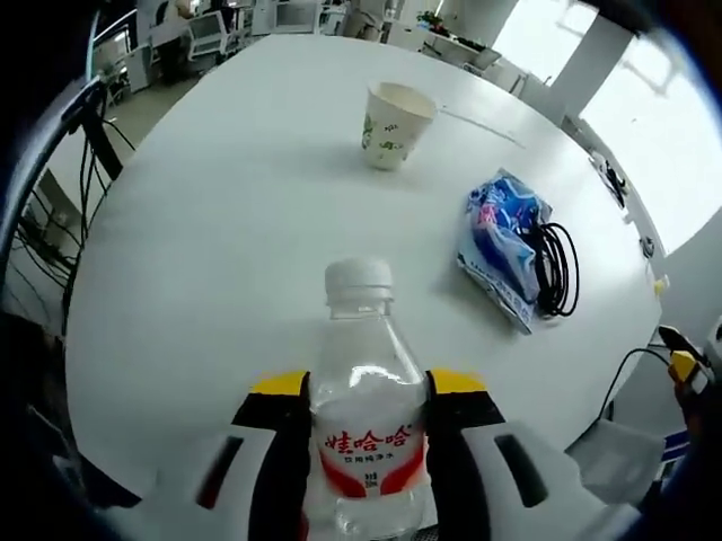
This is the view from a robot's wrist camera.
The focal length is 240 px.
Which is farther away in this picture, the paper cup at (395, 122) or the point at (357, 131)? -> the point at (357, 131)
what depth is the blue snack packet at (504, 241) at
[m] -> 0.193 m
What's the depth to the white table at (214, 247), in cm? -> 16.8 cm
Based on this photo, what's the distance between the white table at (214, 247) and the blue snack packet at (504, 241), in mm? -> 254 mm
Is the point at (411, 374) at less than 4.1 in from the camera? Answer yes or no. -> yes
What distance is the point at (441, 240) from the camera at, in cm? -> 22.2 cm
